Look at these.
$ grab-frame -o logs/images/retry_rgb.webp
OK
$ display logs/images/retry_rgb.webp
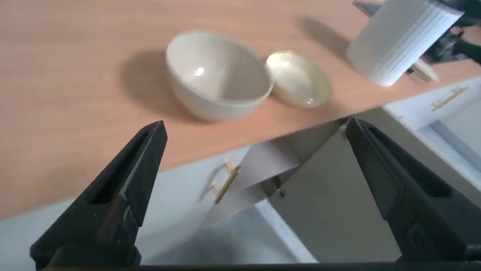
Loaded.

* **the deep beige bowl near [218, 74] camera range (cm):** 37.3
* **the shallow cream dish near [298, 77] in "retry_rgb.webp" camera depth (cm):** 47.3
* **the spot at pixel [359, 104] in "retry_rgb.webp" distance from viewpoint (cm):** 49.3
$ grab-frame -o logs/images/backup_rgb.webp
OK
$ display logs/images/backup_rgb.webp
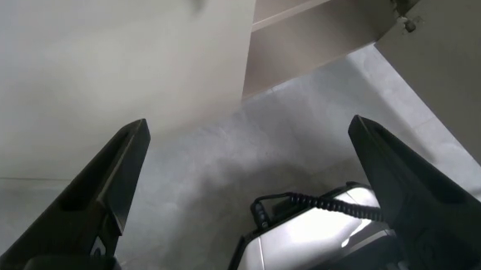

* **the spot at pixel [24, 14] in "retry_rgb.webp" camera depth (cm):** 32.4
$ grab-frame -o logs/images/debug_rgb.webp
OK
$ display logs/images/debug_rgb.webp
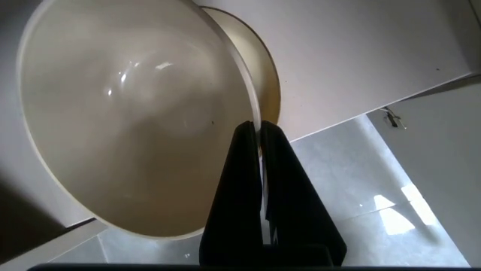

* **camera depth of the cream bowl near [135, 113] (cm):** 19.2
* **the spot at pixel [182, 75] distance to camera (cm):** 18.1
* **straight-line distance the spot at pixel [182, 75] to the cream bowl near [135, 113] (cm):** 4.8
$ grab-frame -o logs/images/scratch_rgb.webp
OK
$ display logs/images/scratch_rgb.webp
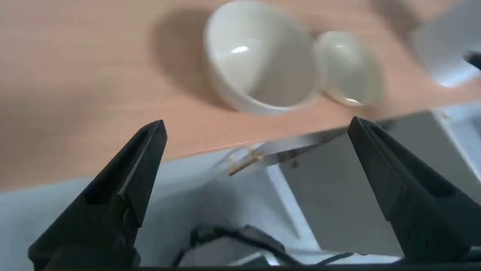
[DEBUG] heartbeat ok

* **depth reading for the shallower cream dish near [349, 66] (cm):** 41.8
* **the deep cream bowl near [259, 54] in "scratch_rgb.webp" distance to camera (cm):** 32.3
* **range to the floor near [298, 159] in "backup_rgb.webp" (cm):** 70.6
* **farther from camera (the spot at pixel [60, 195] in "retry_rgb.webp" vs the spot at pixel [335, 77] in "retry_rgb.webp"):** spot at pixel [335, 77] in "retry_rgb.webp"
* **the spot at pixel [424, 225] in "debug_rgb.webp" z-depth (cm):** 52.5
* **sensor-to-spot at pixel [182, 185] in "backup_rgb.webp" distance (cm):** 67.6
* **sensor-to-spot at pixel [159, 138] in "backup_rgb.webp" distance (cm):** 52.0
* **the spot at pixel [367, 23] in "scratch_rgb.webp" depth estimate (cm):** 50.1
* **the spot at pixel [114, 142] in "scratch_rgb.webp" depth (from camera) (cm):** 23.0
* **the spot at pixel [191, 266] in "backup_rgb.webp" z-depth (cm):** 64.1
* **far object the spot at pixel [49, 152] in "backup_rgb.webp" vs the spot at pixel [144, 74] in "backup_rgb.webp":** spot at pixel [49, 152] in "backup_rgb.webp"
